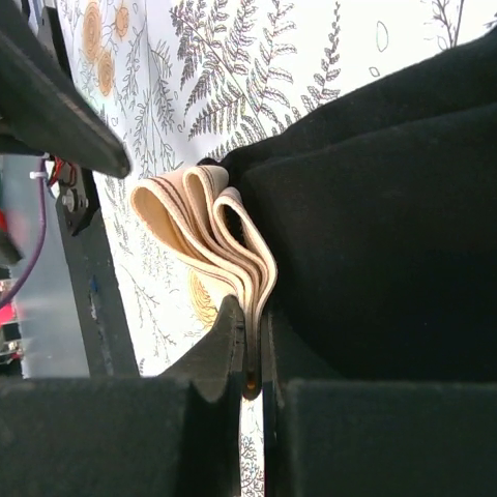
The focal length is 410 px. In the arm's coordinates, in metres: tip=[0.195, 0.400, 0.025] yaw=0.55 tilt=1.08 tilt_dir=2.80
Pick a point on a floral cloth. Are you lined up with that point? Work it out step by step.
Floral cloth: pixel (194, 80)
Going straight down, the gripper lands at: (279, 300)
Error right in the image ≈ -0.057 m
Error up in the image ≈ 0.094 m
Image right, in the arm's axes = (cos(yaw), sin(yaw)) = (cos(0.55), sin(0.55)) = (0.853, 0.523)
Image up, in the arm's axes = (-sin(yaw), cos(yaw)) = (-0.523, 0.853)
Move = error right * image right + error up * image up = -0.057 * (0.853, 0.523) + 0.094 * (-0.523, 0.853) = (-0.098, 0.050) m
New position = tip + move = (0.195, 0.400) + (-0.098, 0.050) = (0.097, 0.450) m
Length of the move = sqrt((-0.098)^2 + 0.050^2) = 0.110 m
Lined up (within 0.02 m)? 0.110 >= 0.02, so no
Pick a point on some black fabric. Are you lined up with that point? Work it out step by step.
Black fabric: pixel (419, 209)
Going straight down, the gripper lands at: (279, 300)
Error right in the image ≈ 0.060 m
Error up in the image ≈ 0.035 m
Image right, in the arm's axes = (cos(yaw), sin(yaw)) = (cos(0.55), sin(0.55)) = (0.853, 0.523)
Image up, in the arm's axes = (-sin(yaw), cos(yaw)) = (-0.523, 0.853)
Move = error right * image right + error up * image up = 0.060 * (0.853, 0.523) + 0.035 * (-0.523, 0.853) = (0.033, 0.061) m
New position = tip + move = (0.195, 0.400) + (0.033, 0.061) = (0.228, 0.461) m
Length of the move = sqrt(0.033^2 + 0.061^2) = 0.069 m
Lined up (within 0.02 m)? 0.069 >= 0.02, so no
